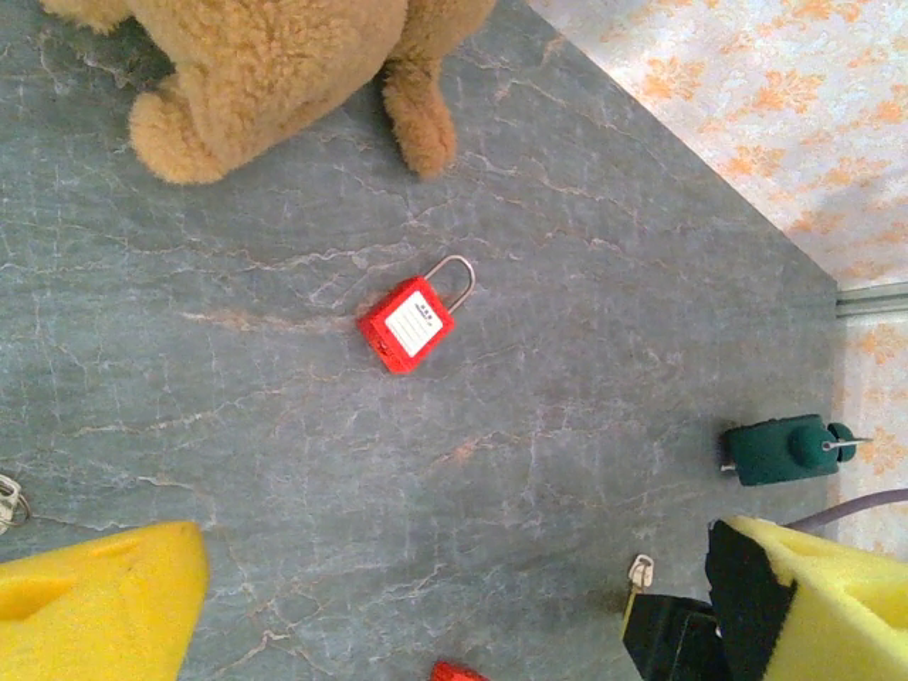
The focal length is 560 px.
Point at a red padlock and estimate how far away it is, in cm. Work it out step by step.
Location: (405, 327)
Edges: (402, 284), (444, 334)
Apparent size = sqrt((444 - 402)^2 + (334 - 284)^2) = 65 px
True size ≈ 3.9 cm
Depth = focal length * true size / apparent size = 560 * 3.9 / 65 = 33.6 cm
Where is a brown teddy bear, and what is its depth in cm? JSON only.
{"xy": [266, 67], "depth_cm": 19.3}
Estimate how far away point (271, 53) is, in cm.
19.0
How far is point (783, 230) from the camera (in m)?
0.655
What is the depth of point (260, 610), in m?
0.281
